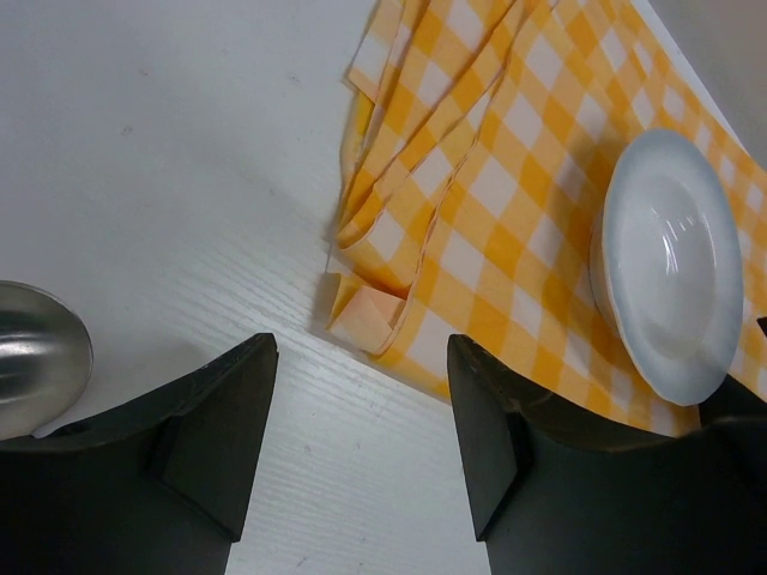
Suppose a robot must pull the plate at <666, 266>, not push it, so it ends up further off-centre in the image. Which side of the plate at <666, 266> should the gripper hold, right or left? Answer in JSON.
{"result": "right"}
Pushing the plate at <666, 266> leftward: does that bring it nearer the image centre? Answer in JSON.
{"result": "yes"}
Sliding the metal spoon bowl at <46, 350> straight sideways out of the frame, which way is the longer trip, left or right? Answer in JSON.
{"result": "right"}
